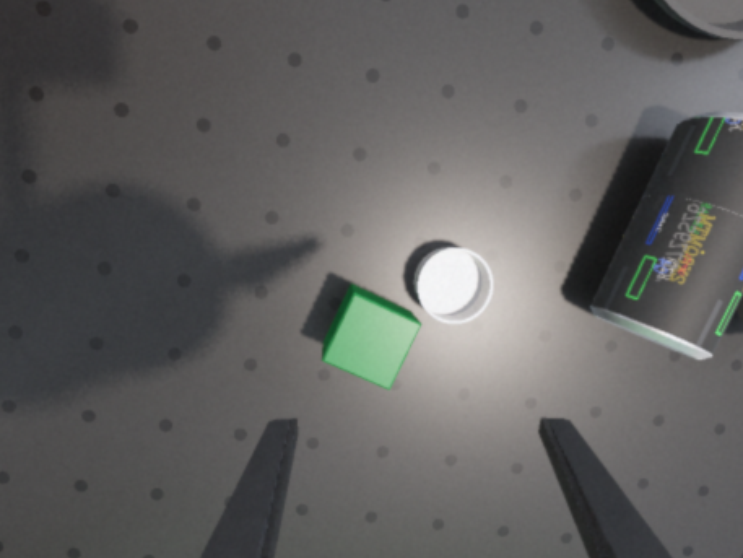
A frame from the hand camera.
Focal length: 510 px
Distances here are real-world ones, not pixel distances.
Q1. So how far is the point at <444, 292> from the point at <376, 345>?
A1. 0.06m

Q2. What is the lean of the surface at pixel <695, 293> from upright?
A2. 76°

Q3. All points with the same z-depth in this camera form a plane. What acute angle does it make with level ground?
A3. 8°

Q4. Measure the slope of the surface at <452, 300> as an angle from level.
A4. 0°

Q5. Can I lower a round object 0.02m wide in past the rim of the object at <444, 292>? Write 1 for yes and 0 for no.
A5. 1

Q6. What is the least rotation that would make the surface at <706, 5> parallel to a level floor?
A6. 0°

